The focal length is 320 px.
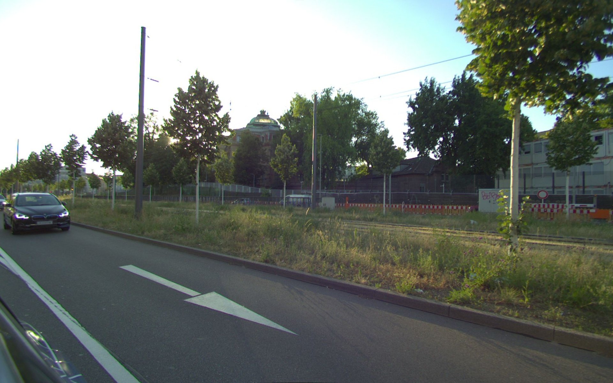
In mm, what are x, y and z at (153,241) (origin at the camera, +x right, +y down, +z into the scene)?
(-4397, 1463, 9458)

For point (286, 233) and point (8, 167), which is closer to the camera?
point (286, 233)

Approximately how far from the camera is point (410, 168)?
65863 millimetres

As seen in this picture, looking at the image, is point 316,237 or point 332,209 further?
point 332,209

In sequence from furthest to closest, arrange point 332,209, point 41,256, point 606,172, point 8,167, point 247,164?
point 247,164
point 8,167
point 606,172
point 332,209
point 41,256

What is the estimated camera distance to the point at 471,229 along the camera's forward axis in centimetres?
1479

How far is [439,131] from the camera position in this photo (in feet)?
118

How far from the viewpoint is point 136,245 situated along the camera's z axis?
9266 millimetres

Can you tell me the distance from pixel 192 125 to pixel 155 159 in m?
71.7

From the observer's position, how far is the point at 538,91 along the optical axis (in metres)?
4.84

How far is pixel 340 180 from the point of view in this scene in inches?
2330

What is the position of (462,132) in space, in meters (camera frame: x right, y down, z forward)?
(20.55, -7.17, 40.71)

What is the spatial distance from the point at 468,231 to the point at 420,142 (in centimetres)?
2788

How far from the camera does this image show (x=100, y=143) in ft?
60.6

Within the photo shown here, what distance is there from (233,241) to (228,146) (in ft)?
15.8

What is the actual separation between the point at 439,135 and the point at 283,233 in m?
31.6

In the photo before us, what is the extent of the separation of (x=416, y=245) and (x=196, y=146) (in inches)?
320

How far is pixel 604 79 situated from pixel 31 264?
430 inches

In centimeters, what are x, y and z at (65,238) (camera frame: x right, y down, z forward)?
(-835, 164, 1126)

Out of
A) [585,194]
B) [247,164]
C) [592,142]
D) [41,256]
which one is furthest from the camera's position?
[247,164]

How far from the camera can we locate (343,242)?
8.65 metres

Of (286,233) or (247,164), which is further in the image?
(247,164)

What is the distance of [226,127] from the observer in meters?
12.9
